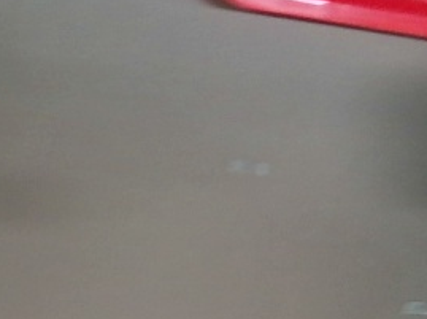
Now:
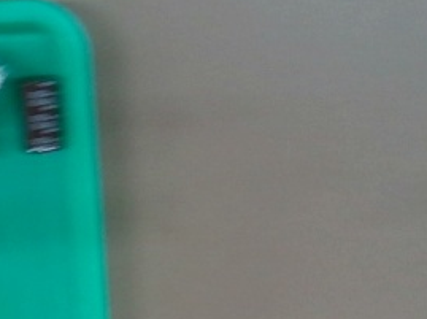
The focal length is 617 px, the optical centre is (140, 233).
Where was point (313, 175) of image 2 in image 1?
[73, 202]
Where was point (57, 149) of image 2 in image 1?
out of view
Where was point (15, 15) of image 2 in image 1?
out of view
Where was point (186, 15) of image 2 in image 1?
out of view
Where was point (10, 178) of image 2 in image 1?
out of view
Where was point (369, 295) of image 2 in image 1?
out of view
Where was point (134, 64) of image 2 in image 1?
out of view
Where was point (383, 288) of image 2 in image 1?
out of view
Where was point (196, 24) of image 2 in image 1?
out of view
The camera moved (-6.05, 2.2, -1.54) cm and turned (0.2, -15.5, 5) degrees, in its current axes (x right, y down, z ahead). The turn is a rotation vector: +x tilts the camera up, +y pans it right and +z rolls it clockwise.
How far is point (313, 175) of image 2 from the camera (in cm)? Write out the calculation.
In image 1: (73, 202)
Lens distortion: small
With the camera's turn undone = (73, 202) rotated by (-0.2, 15.5, -5) degrees = (238, 203)
Disparity in x = 238 - 313 = -75 px
Pixels from centre = 238 - 140 = 98 px
Depth = (focal length · move right - pixels from centre · move ahead) / disparity = (617 · (-6.05) - 98 · (-1.54)) / (-75) = (-3732.85 - (-150.92)) / (-75) = -3581.93 / (-75) = 47.8 cm
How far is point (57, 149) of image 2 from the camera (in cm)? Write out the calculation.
In image 1: out of view, so can't triangulate
Depth by eye ≈ 44.7 cm
